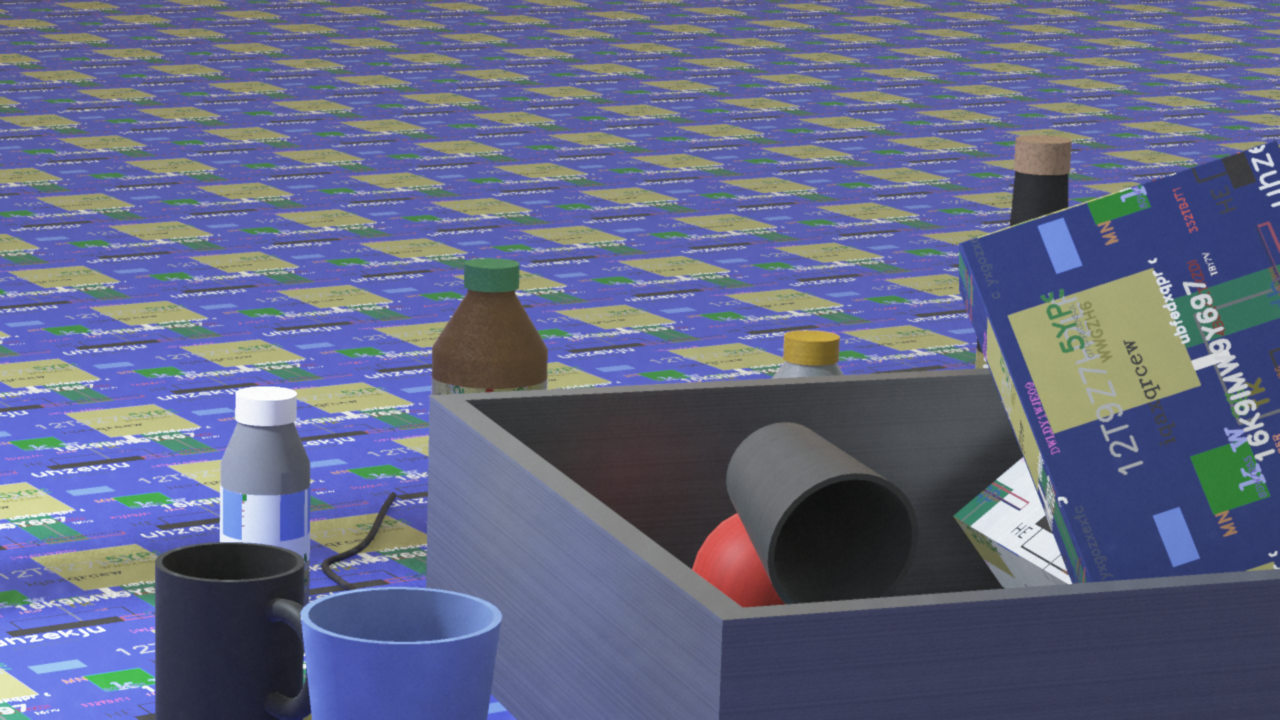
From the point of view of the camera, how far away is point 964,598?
1367 mm

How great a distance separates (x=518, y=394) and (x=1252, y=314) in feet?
1.216

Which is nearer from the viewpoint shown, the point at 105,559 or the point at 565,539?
the point at 565,539

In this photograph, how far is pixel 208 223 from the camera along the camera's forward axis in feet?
9.299

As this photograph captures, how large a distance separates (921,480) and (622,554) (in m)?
0.380

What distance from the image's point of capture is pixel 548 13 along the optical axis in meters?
4.418

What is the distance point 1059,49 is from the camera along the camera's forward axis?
4.204 meters

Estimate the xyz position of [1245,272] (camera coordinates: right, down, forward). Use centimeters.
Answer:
(27.5, -4.0, 155.9)

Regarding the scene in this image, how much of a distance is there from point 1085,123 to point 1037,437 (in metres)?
2.074

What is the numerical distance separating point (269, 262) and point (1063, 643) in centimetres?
138.4

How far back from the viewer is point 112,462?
2.034 metres

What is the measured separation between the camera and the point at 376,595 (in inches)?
55.52

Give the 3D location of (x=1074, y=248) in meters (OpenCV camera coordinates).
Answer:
(0.199, -0.051, 1.570)

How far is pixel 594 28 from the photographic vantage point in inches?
168.16

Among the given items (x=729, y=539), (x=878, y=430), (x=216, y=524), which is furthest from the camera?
(x=216, y=524)

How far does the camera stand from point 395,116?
3.471 m

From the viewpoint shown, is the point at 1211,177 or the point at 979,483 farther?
the point at 979,483

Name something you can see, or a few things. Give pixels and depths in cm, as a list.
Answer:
- box (1145, 368): 154.6 cm
- cup (829, 526): 157.6 cm
